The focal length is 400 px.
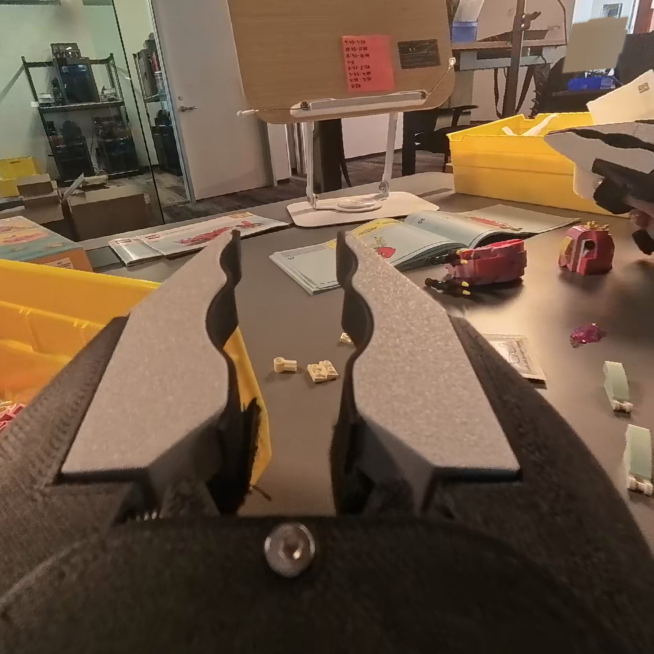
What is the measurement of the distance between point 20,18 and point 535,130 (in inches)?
241.58

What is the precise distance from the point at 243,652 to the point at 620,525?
0.054 metres

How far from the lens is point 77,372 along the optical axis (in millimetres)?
77

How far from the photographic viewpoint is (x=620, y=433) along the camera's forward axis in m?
0.229

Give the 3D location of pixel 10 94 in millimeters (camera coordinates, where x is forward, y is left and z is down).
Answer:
(4231, 3861, -2858)

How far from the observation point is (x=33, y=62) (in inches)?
161.61

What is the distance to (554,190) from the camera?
57.7 cm

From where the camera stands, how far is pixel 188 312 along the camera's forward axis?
0.304 feet

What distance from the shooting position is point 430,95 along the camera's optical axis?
59.6 cm

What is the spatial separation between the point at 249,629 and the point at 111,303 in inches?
6.65

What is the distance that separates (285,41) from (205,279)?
558 millimetres

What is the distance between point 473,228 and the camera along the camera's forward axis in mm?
480

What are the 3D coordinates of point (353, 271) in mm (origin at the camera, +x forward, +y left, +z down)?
(113, -7, -17)

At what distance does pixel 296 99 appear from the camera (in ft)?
1.725

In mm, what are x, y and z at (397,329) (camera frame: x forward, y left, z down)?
(93, -15, -1)

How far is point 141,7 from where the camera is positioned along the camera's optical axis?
140.20 inches

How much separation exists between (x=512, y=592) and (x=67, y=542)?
0.056 m
